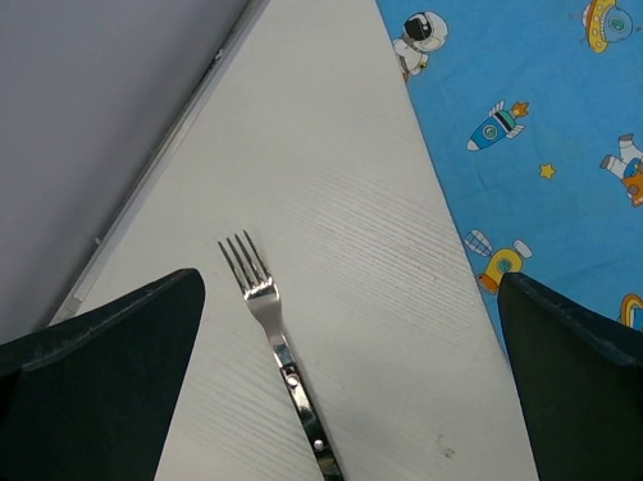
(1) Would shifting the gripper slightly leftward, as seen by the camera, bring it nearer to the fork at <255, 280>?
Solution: Yes
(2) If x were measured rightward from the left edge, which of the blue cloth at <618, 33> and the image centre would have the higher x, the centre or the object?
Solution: The object
